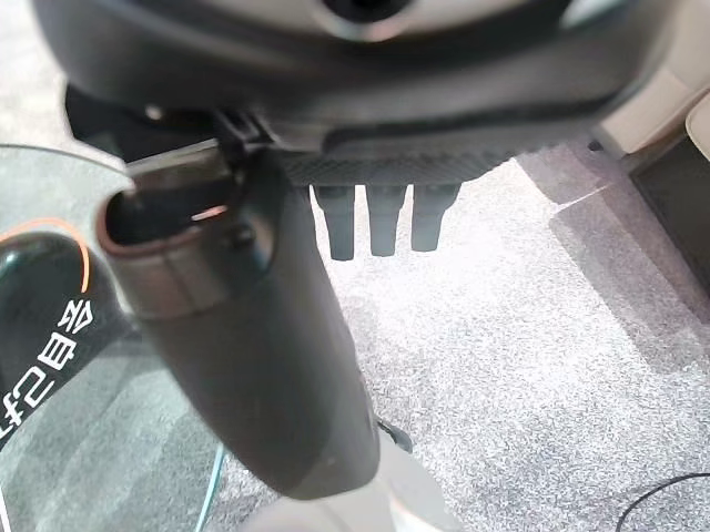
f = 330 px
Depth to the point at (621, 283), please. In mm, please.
586
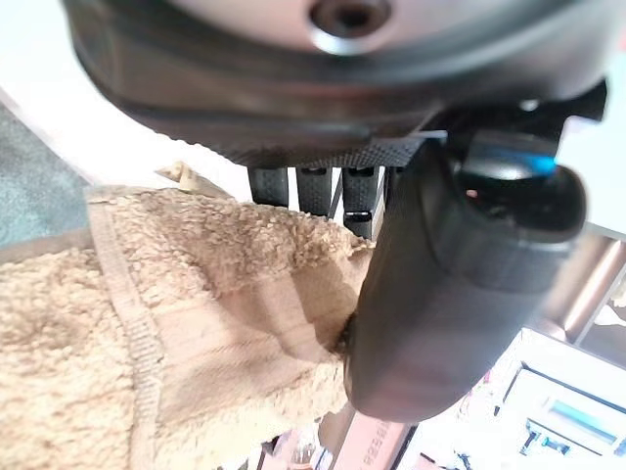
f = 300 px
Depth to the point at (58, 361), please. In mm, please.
87
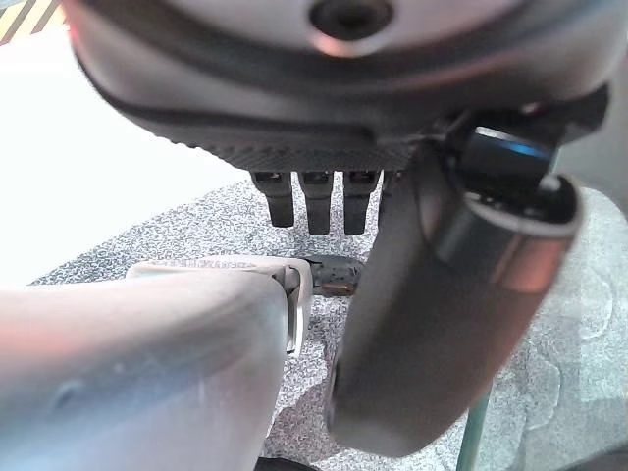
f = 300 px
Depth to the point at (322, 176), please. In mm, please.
136
